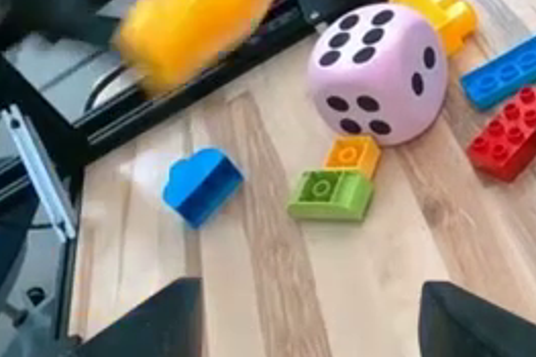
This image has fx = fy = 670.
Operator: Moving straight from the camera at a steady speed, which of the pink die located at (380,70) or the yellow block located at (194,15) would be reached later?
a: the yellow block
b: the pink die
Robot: b
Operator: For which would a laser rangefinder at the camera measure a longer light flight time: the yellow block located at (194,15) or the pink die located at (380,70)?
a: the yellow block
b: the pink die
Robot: b
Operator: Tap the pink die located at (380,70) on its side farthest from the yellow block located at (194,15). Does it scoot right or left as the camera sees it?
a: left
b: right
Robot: a
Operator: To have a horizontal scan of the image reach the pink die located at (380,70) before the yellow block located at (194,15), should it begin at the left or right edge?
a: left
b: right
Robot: b
